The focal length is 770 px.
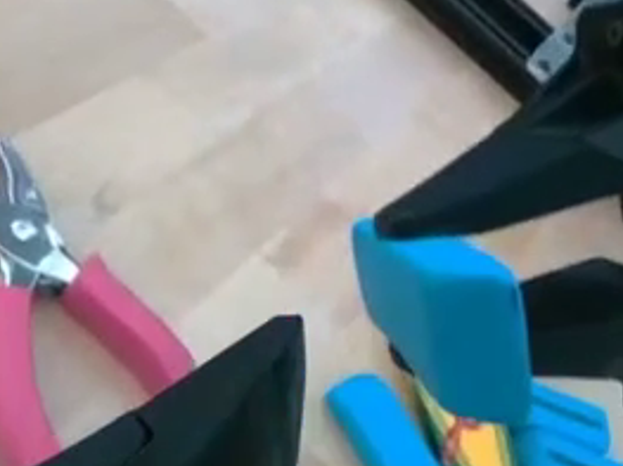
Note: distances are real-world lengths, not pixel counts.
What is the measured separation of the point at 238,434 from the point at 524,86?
0.419 m

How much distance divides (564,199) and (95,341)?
0.182 m

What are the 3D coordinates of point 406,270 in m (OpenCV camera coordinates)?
(0.016, 0.006, 0.127)

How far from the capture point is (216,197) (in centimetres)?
32.2

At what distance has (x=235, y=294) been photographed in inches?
11.83

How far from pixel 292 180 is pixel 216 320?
8.4 cm

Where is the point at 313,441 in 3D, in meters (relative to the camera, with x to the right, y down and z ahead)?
(0.002, 0.075, 0.280)

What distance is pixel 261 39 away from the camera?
0.391 meters

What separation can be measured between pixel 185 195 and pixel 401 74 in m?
0.167

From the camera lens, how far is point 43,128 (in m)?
0.305

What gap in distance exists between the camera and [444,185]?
133 mm

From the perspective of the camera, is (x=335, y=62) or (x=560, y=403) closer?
(x=560, y=403)

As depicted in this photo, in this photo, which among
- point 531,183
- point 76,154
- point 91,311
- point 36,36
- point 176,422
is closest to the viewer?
point 176,422

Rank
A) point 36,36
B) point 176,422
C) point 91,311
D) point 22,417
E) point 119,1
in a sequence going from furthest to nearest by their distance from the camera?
point 119,1 > point 36,36 > point 91,311 > point 22,417 > point 176,422

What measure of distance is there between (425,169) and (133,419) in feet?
1.075

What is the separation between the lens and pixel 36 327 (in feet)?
0.849

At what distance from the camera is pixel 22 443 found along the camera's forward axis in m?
0.225

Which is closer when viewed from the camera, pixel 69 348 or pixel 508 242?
pixel 69 348

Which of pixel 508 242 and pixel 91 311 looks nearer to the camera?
pixel 91 311

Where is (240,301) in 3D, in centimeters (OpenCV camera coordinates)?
(-2.6, 2.6, 29.9)

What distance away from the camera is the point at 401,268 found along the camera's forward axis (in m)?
0.129

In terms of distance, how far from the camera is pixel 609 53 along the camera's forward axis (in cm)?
15.9

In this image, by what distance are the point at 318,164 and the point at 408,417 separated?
127 mm
